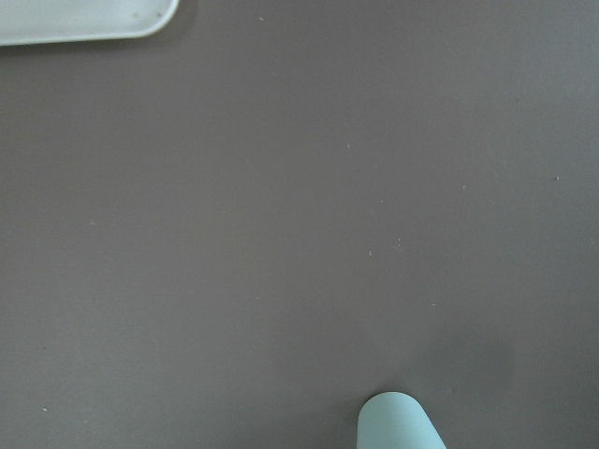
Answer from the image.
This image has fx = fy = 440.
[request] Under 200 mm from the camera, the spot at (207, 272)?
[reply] no
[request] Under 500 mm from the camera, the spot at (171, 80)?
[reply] yes
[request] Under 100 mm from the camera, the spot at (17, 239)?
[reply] no
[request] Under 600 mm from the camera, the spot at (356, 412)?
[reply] yes
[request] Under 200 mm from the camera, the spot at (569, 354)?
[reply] no
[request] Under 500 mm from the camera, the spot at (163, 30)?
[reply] yes
